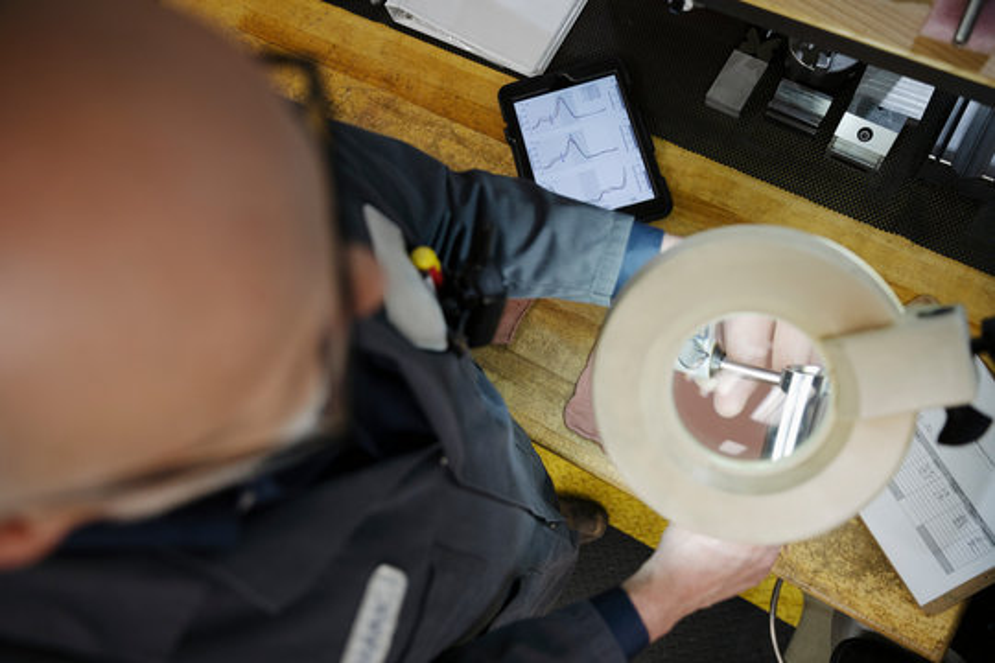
<question>Find the true width of the tablet computer.
1: 0.18 m 2: 0.11 m 3: 0.31 m</question>
<answer>1</answer>
<question>Figure out the length of the tablet computer.
1: 0.55 m 2: 0.27 m</question>
<answer>2</answer>
<question>depth from camera for the tablet computer
1: 1.34 m 2: 2.02 m</question>
<answer>1</answer>
